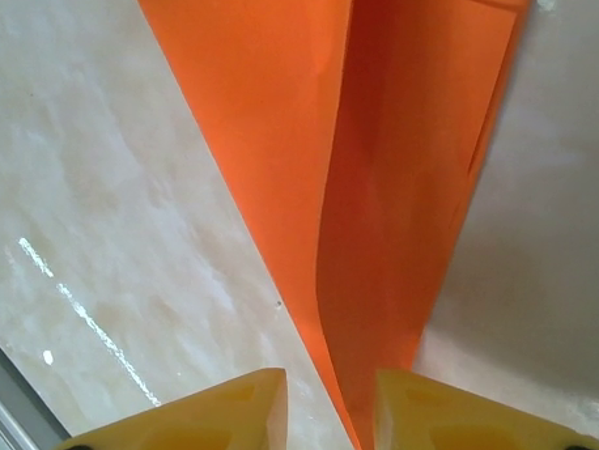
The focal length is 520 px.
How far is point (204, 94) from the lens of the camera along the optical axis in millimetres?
118

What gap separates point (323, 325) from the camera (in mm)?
119

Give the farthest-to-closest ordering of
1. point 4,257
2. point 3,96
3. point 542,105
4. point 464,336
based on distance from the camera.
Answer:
point 4,257 > point 3,96 > point 464,336 > point 542,105

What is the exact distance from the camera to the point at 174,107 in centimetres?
12.6

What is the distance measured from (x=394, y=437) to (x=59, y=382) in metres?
0.165

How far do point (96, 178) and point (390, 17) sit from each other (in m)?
0.099

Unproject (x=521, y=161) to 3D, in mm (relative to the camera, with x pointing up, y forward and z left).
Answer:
(11, 86, -38)

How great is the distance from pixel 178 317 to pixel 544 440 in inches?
4.16

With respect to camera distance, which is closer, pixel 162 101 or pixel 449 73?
pixel 449 73

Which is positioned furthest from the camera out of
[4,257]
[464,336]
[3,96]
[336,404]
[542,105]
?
[4,257]

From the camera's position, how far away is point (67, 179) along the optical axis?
157 millimetres

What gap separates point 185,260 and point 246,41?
6.1cm

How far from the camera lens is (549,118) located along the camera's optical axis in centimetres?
8.1

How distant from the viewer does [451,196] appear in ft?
0.307

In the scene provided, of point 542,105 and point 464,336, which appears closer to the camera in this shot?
point 542,105

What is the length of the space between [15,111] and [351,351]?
0.126 m

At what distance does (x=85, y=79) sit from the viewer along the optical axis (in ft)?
0.459

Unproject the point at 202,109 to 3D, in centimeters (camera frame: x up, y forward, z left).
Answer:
(2.7, 12.0, 2.3)

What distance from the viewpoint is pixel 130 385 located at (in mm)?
171

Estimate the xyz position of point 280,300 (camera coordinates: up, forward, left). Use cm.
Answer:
(-1.8, 12.5, 0.4)

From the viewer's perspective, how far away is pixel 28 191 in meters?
0.170

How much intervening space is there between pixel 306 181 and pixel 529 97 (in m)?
0.047

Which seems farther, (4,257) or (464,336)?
(4,257)
